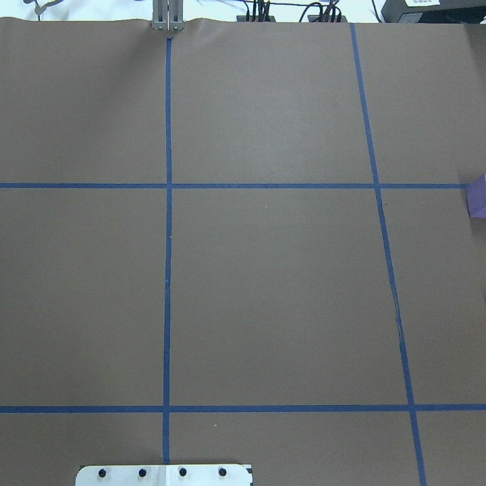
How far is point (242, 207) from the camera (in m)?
0.888
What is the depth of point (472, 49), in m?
1.027
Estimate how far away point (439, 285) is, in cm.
83.6
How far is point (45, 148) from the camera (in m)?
0.929
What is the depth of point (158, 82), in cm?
98.7
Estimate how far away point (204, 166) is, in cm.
92.2
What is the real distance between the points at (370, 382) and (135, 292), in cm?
42.1
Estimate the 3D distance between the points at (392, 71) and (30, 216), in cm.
80.4
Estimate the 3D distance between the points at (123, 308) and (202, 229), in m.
0.203
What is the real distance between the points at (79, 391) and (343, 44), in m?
0.889
